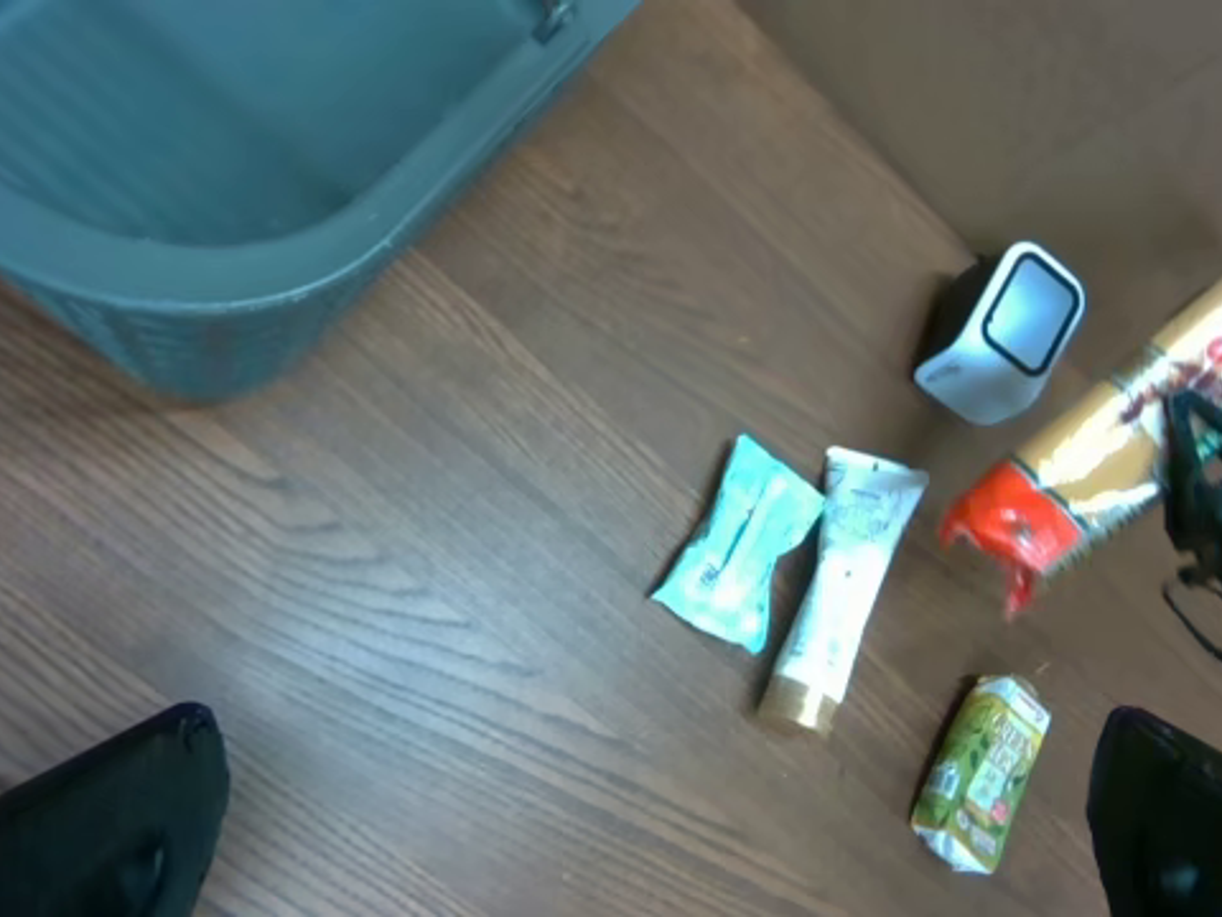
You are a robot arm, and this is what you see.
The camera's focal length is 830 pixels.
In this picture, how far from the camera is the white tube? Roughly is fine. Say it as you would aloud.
twenty-three inches
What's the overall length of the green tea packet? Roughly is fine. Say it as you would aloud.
five inches
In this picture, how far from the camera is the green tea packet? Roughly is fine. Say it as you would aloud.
twenty-three inches
